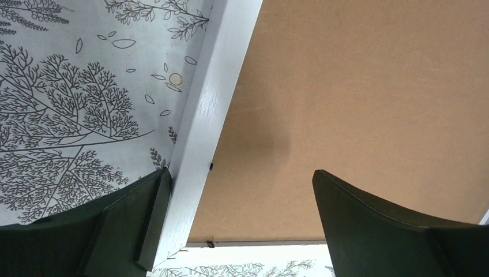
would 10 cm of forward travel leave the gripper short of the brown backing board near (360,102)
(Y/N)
N
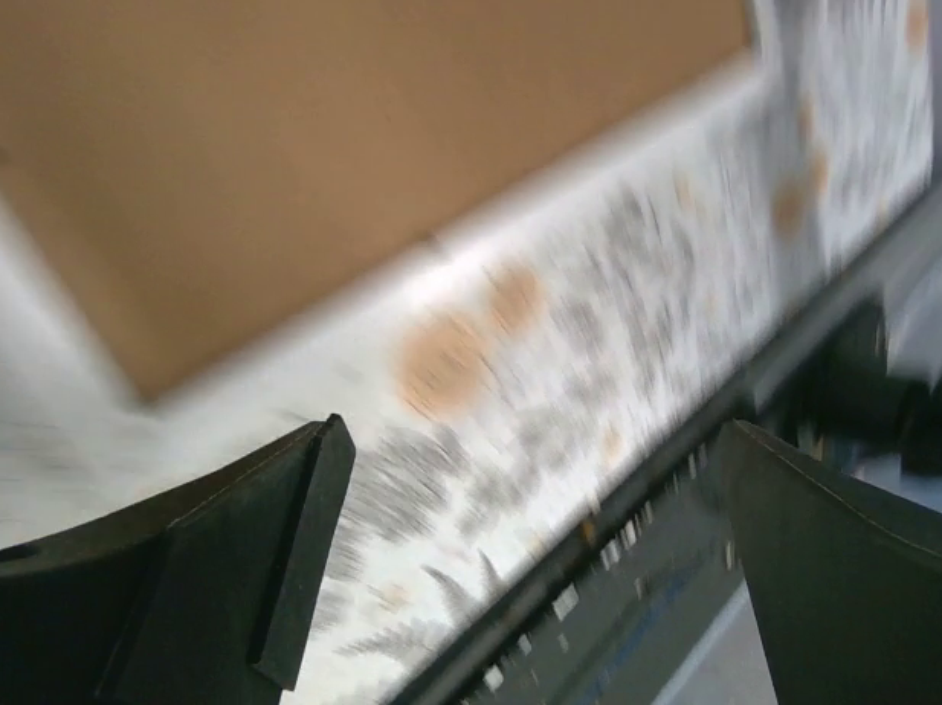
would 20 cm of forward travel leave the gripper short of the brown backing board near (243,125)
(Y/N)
N
